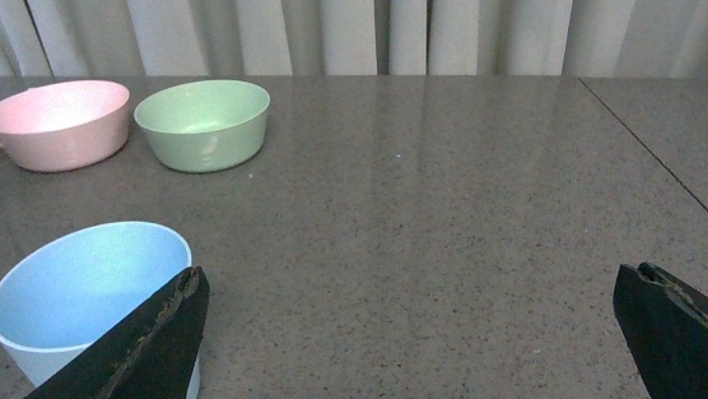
- Up/down to aim the fingers at the blue cup located at (x=77, y=298) (camera frame): down
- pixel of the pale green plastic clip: not in the image
